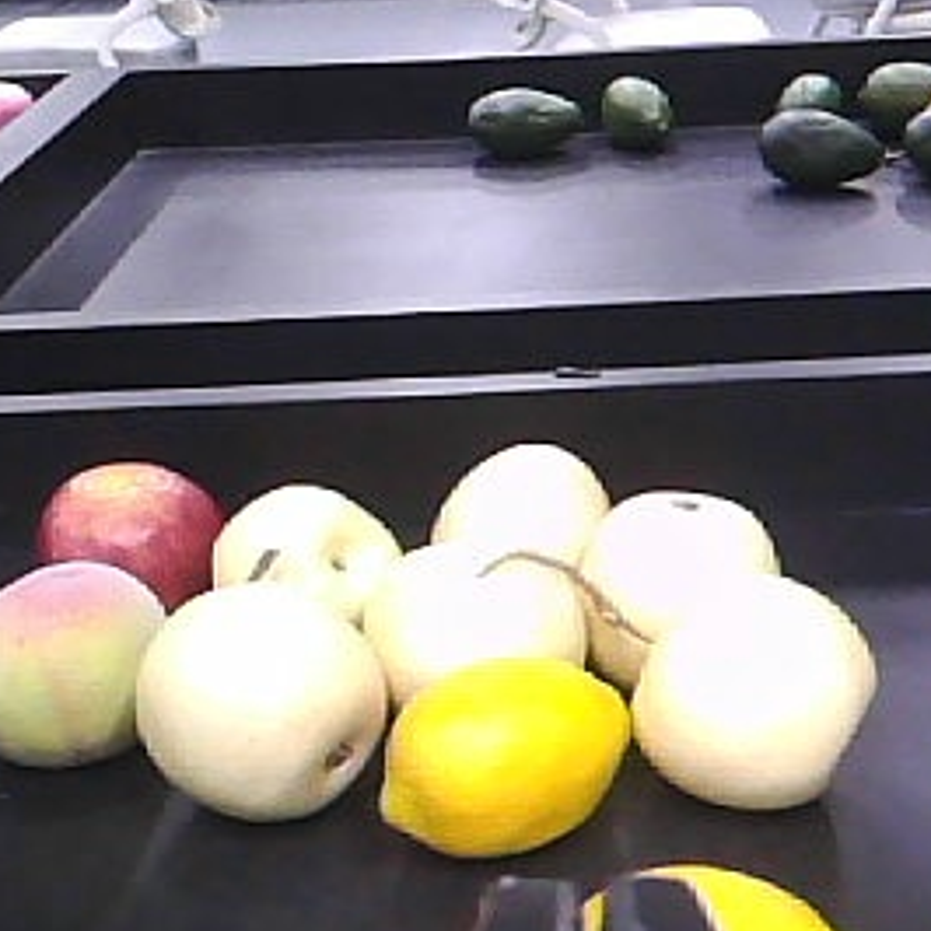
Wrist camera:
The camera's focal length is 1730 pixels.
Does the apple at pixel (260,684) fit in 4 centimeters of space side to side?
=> no
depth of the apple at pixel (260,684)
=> 0.586 meters
